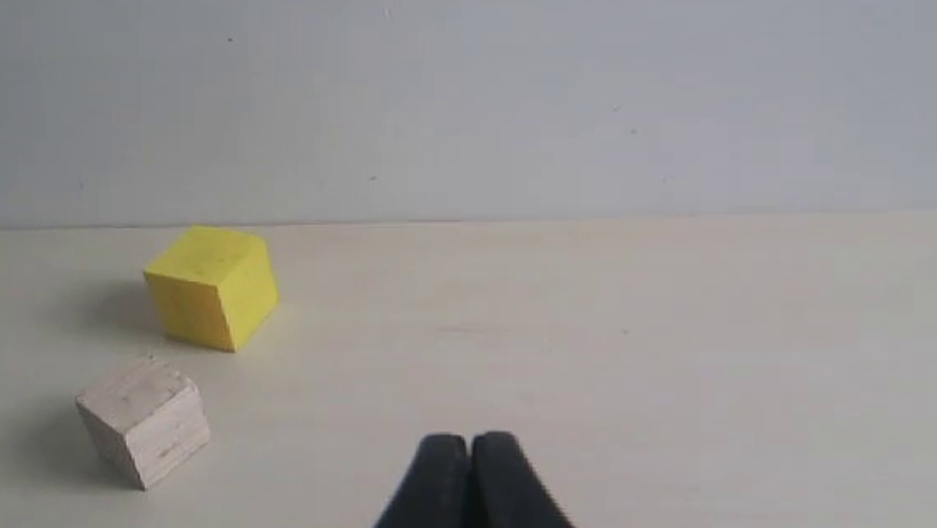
<question>The tiny cube @ (145, 418): how wide, in metres? Return JSON.</question>
<answer>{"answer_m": 0.073}</answer>
<question>Can you estimate how wide the yellow cube @ (212, 285) actually is, in metres? Return JSON.</question>
<answer>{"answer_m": 0.093}</answer>
<question>Using depth, how far is the yellow cube @ (212, 285) from the tiny cube @ (145, 418), in metres? Return JSON.</question>
<answer>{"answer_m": 0.108}</answer>
<question>i need the depth for the tiny cube @ (145, 418)
Use metres. Return JSON.</question>
<answer>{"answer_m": 0.468}</answer>
